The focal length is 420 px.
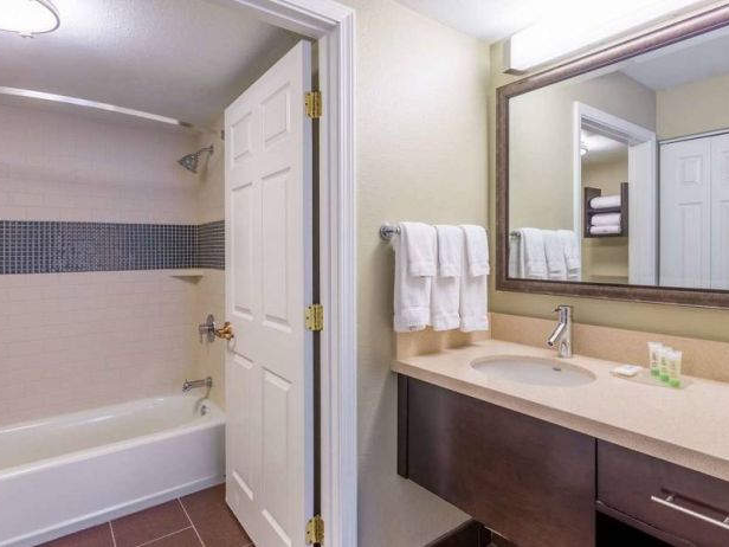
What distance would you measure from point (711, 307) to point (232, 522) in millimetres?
2185

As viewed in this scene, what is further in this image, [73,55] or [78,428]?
[78,428]

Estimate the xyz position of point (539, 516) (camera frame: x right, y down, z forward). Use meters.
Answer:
(0.46, 0.63, 1.07)

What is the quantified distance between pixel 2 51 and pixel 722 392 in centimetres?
299

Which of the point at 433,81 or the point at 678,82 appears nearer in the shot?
the point at 678,82

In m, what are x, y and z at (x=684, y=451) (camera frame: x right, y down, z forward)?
(0.63, 0.35, 0.78)

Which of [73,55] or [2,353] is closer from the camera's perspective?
[73,55]

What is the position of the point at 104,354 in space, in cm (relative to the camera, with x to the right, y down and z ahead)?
(-168, 53, 292)

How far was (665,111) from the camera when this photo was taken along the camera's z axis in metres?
1.29

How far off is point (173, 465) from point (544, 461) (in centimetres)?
200

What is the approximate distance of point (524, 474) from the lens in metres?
1.11

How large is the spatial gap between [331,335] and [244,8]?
3.33 feet

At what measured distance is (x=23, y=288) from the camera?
2.70 meters

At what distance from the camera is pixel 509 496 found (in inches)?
45.4

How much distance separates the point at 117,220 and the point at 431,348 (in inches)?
93.8

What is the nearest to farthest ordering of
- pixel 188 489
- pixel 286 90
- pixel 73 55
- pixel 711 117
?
pixel 711 117 → pixel 286 90 → pixel 73 55 → pixel 188 489

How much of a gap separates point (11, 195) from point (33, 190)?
11cm

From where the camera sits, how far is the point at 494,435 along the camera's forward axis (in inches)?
46.9

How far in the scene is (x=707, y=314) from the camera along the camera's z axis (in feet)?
3.95

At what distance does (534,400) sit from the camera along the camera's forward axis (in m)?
1.06

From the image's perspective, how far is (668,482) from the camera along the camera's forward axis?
83 cm

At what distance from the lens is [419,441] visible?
1.48 meters

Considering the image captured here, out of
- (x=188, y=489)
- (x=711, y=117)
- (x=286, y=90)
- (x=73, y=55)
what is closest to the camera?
(x=711, y=117)
